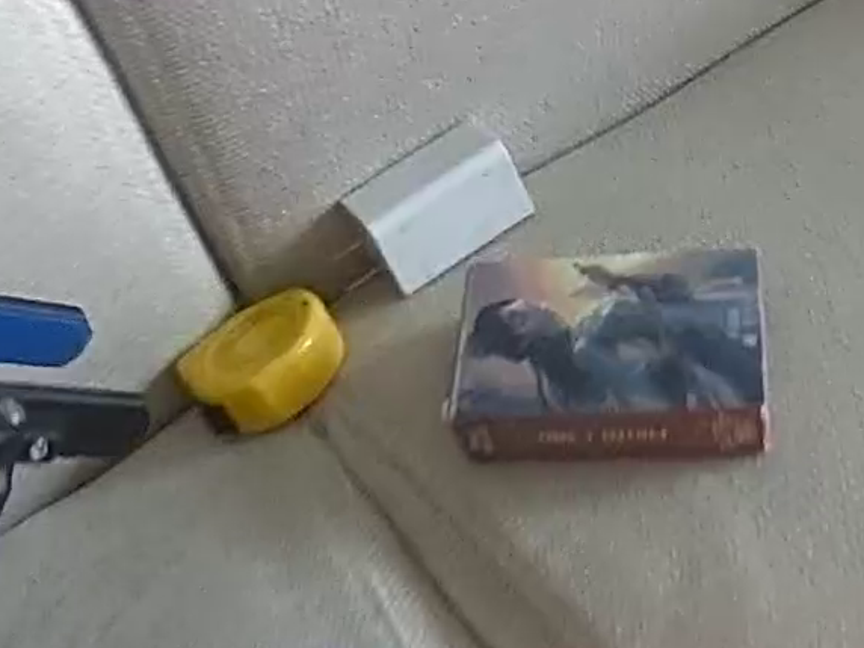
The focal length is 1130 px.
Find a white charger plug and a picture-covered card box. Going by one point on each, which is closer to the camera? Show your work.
White charger plug: pixel (437, 209), depth ≈ 35.0 cm
Picture-covered card box: pixel (614, 357), depth ≈ 29.4 cm
Depths: 29.4 < 35.0
Answer: picture-covered card box
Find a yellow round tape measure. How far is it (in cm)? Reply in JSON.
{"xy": [263, 360], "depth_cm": 33.0}
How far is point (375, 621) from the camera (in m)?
0.30
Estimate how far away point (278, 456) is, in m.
0.33
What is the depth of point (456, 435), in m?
0.30
